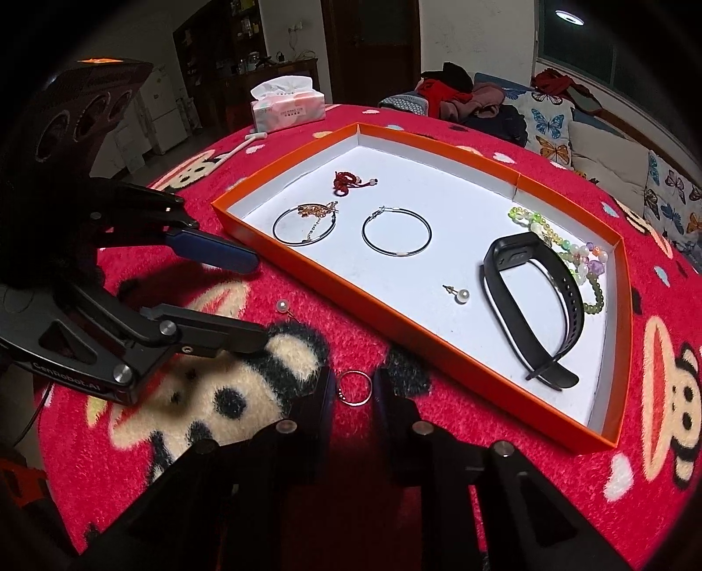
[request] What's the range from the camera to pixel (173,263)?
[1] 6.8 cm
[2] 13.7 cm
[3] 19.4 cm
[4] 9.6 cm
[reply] [3] 19.4 cm
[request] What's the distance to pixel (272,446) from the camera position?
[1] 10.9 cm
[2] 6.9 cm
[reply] [2] 6.9 cm
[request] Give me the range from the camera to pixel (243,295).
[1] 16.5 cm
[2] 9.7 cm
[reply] [1] 16.5 cm
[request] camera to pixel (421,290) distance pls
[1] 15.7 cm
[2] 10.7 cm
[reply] [1] 15.7 cm
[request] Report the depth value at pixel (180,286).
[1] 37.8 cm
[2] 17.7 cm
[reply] [2] 17.7 cm
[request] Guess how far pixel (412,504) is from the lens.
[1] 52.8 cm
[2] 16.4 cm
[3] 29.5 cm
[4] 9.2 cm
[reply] [4] 9.2 cm
